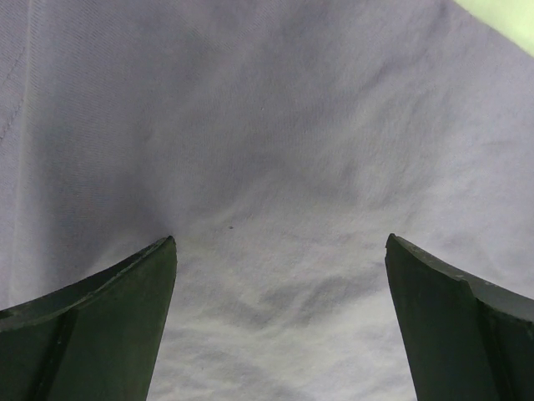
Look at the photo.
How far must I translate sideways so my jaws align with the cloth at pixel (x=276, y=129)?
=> left by 0.2 cm
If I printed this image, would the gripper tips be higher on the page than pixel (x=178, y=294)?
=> yes
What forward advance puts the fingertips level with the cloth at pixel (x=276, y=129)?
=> 3.5 cm
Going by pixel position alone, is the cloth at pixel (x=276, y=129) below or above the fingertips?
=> above
